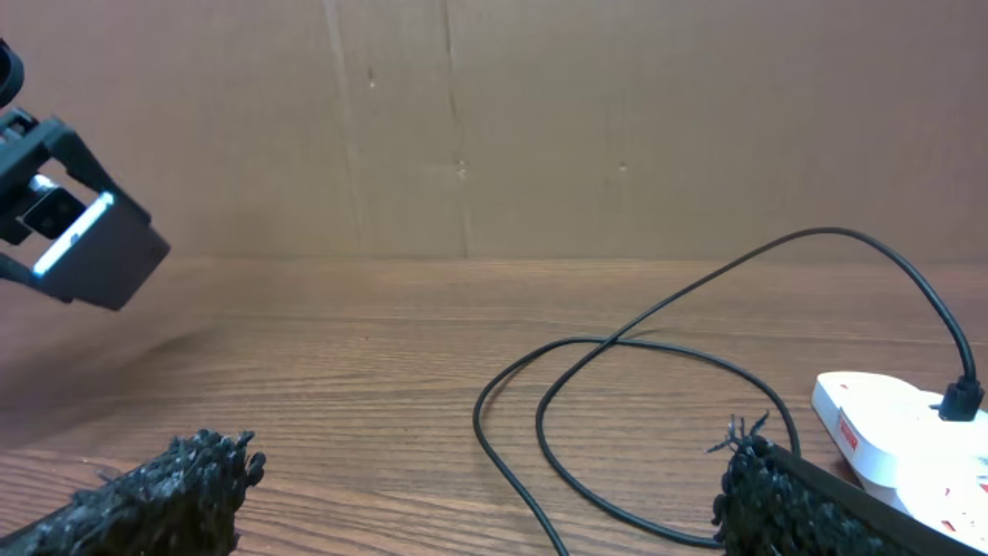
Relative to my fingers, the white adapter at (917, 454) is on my right.
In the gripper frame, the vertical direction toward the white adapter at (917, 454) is down.
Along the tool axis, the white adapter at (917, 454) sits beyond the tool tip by 12.5 cm.
